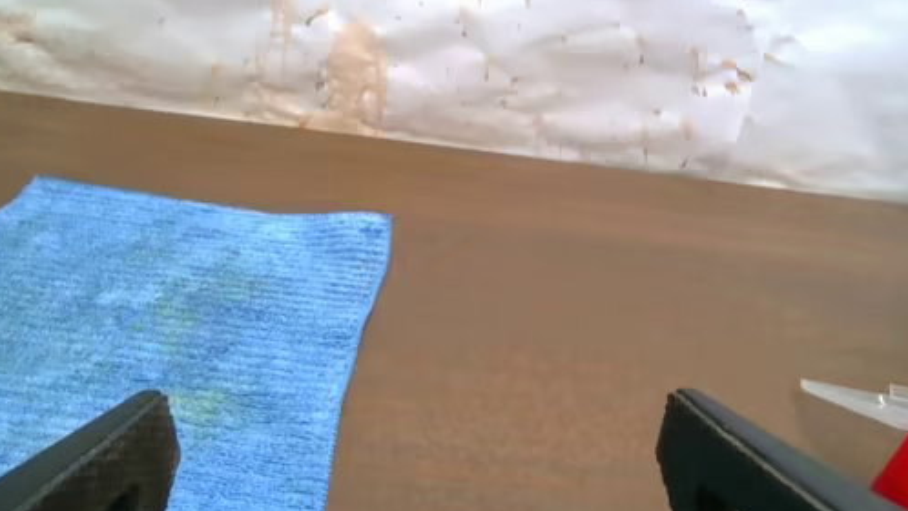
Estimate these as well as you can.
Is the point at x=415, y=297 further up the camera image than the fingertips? yes
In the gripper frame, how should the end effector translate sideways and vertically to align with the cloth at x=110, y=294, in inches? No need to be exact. left 8 in, down 5 in
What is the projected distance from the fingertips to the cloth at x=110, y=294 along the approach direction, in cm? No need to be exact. around 22 cm
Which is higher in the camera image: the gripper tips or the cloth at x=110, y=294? the cloth at x=110, y=294
